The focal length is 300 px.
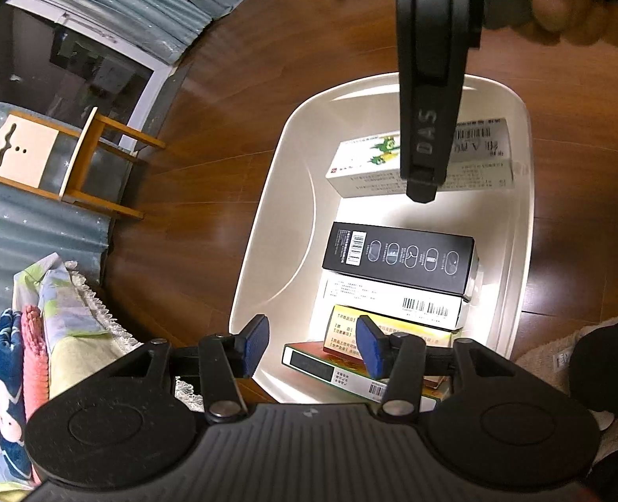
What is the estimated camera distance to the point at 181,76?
1405mm

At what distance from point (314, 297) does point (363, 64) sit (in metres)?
0.580

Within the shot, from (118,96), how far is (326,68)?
62.77 inches

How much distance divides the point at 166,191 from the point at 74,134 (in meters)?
0.747

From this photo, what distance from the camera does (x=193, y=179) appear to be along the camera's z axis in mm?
929

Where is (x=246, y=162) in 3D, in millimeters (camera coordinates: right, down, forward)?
(-170, -241, 768)

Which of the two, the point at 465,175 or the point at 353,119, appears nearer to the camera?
the point at 465,175

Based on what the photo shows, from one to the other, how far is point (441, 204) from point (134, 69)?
2.110m

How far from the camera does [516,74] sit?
0.380 m

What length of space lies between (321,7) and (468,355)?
1128 millimetres

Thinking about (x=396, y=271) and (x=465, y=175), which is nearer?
(x=465, y=175)

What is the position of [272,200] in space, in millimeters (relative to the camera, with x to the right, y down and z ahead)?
(-35, -49, 284)

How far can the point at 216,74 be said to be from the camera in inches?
42.73

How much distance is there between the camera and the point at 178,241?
0.897m

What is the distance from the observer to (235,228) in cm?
72.9

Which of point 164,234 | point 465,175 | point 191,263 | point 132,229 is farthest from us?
point 132,229

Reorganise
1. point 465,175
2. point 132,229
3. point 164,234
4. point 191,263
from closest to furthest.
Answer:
1. point 465,175
2. point 191,263
3. point 164,234
4. point 132,229

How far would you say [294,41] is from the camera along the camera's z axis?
2.633 feet

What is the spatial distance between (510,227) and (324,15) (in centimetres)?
93.5

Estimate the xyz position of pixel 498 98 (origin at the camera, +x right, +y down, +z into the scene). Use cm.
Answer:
(14.5, -11.7, 17.0)

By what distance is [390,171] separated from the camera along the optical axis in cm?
16.9

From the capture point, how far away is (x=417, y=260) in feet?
0.685
